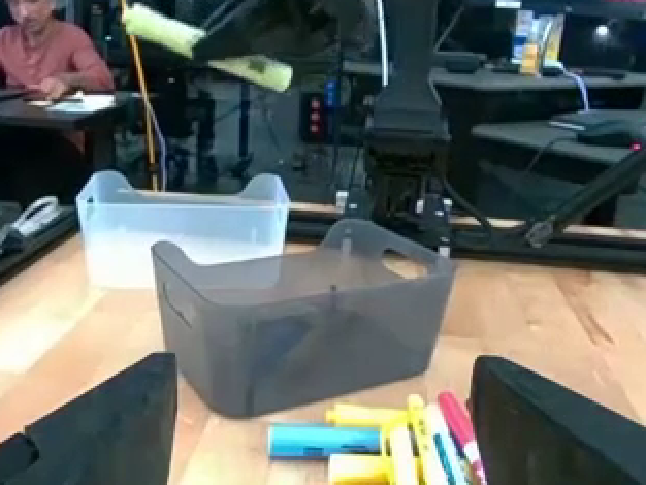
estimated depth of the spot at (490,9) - 59.0 in
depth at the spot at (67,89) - 93.5 in
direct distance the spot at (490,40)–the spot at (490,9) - 2.8 in
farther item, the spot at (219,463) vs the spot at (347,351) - the spot at (347,351)
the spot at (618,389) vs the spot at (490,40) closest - the spot at (618,389)
